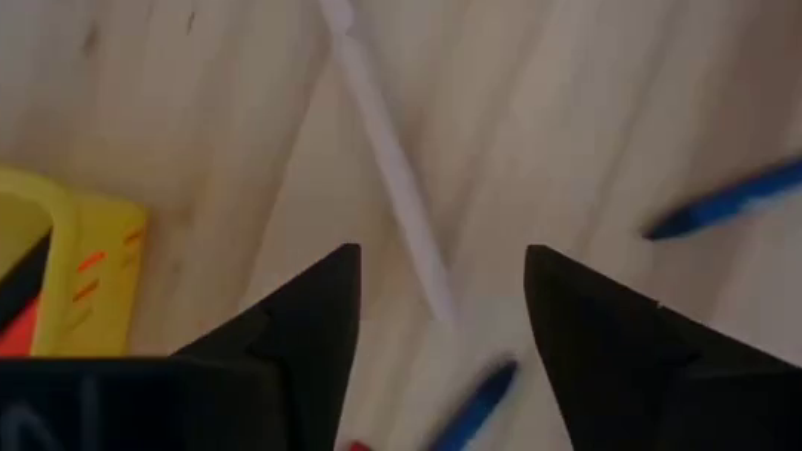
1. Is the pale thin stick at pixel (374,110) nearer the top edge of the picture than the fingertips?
Yes.
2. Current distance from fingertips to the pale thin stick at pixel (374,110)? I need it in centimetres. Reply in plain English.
The straight-line distance between the gripper tips and the pale thin stick at pixel (374,110) is 5.7 centimetres.
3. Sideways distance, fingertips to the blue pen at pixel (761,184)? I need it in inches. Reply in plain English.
Relative to the jaws, the side-to-side position of the blue pen at pixel (761,184) is 3.9 inches to the right.
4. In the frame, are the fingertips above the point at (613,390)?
Yes.
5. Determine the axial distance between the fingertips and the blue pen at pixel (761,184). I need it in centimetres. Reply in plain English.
Along the gripper's pointing direction, the blue pen at pixel (761,184) lies ahead of the fingertips by 4.1 centimetres.
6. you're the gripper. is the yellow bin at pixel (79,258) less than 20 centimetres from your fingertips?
yes
